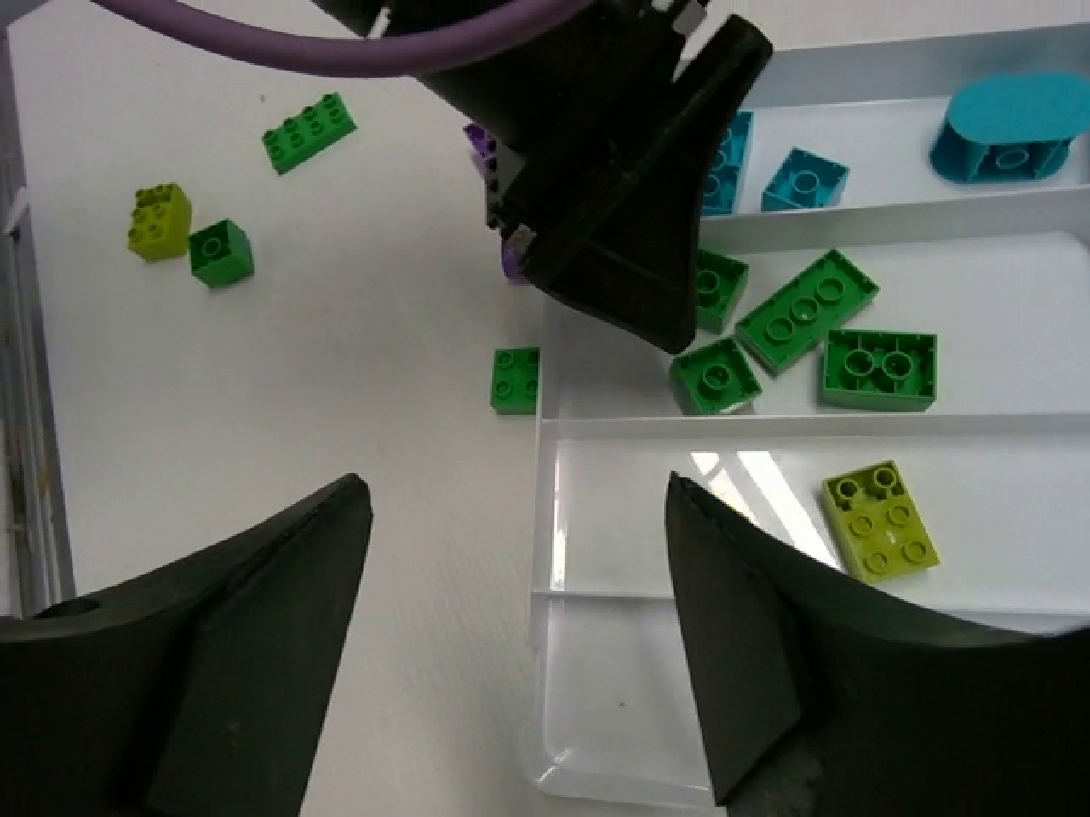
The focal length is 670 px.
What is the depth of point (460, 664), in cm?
33.0
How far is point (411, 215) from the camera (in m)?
0.425
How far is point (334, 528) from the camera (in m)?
0.127
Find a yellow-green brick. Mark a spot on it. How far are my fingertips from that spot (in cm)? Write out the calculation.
Where the fingertips would meet: at (517, 493), depth ~ 14.9 cm
Yellow-green brick: at (881, 519), depth ~ 28.6 cm
Forward = object depth - fingertip depth = 28.6 - 14.9 = 13.7 cm
Right of the fingertips ~ 15.1 cm
Down from the fingertips ~ 2.7 cm
Straight-line distance = sqrt(forward**2 + right**2 + down**2) = sqrt(13.7**2 + 15.1**2 + 2.7**2) = 20.6 cm
